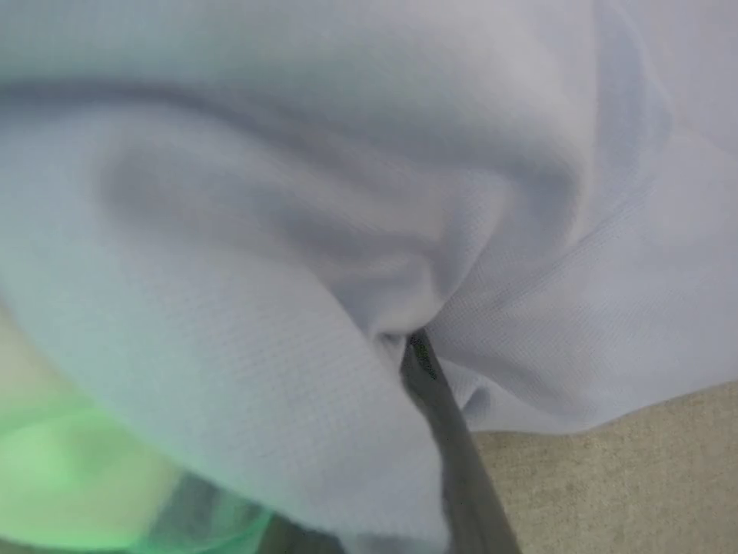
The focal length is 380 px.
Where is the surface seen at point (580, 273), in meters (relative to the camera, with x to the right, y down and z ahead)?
(0.059, -0.001, 0.102)

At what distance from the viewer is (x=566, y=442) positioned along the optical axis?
10.9 cm

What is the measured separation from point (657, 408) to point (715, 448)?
0.041 metres

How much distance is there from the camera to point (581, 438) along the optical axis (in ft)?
0.363

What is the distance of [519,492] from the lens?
0.106m

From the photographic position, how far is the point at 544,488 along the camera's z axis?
0.355ft

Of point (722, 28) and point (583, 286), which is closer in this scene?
point (583, 286)

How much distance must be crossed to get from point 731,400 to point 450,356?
122mm

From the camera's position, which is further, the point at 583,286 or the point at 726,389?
the point at 726,389

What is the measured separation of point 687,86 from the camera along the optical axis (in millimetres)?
120

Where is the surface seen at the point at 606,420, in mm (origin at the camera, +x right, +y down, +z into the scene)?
(71, 43, 108)

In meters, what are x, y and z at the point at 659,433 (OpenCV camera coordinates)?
(0.098, 0.053, 0.119)

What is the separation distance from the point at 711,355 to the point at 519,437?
0.080 metres

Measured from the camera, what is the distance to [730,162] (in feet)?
0.407

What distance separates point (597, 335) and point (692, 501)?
0.089 metres

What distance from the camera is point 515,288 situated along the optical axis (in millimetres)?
97

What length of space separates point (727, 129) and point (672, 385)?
9.8 centimetres

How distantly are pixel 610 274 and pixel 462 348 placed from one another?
51 mm

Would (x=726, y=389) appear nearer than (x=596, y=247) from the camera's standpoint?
No

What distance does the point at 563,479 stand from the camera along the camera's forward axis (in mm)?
110

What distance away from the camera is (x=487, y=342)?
0.097 m
